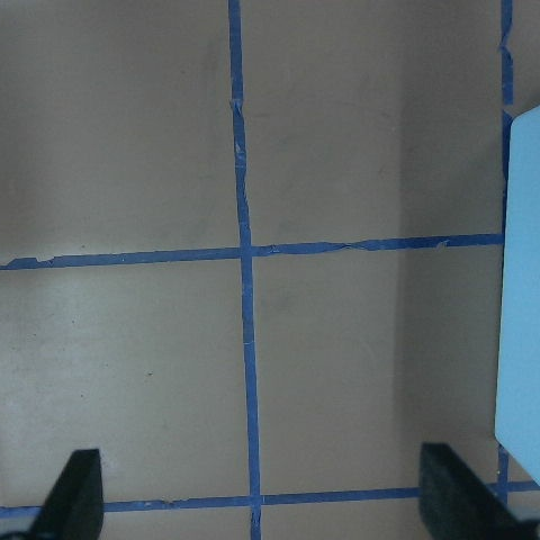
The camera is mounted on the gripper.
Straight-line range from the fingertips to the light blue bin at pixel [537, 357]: 35.0cm.
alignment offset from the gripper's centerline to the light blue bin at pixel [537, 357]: 24.0cm to the right, 3.9cm down.
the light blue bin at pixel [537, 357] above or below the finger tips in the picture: Above.
